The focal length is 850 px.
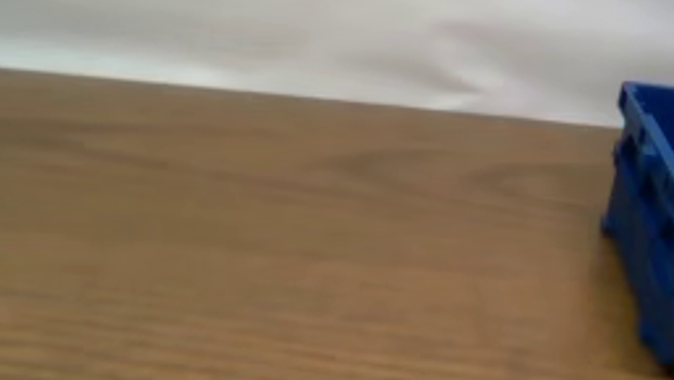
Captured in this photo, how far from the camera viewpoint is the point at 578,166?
546mm

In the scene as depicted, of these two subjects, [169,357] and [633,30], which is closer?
[169,357]

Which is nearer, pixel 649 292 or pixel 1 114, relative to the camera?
pixel 649 292

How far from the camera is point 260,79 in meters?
0.618

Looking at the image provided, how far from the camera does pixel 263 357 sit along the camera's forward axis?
36.9 centimetres

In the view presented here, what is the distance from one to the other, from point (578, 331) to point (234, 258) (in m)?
0.174

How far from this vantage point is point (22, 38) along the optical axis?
628 millimetres

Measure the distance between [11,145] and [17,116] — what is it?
4.0 cm

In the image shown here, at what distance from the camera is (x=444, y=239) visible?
0.460 meters

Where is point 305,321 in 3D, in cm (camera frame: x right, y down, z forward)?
(-1.4, 6.1, 39.3)

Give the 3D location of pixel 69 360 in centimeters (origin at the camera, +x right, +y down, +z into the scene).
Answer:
(-11.2, 7.2, 36.3)

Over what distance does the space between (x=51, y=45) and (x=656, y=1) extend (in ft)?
1.376

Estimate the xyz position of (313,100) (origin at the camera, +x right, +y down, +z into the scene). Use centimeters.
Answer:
(-1.5, -6.2, 61.2)

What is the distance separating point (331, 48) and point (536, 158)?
0.161 m

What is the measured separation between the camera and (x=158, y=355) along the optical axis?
1.210ft

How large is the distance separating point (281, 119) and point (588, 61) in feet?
0.698

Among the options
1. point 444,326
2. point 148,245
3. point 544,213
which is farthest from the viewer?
point 544,213

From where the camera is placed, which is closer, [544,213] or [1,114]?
[544,213]

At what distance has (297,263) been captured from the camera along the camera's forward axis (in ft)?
1.428

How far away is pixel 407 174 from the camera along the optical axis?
52.3cm

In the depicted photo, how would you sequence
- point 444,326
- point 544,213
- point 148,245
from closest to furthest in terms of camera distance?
point 444,326 → point 148,245 → point 544,213

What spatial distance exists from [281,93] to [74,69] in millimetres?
150

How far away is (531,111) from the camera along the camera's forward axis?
0.600 metres
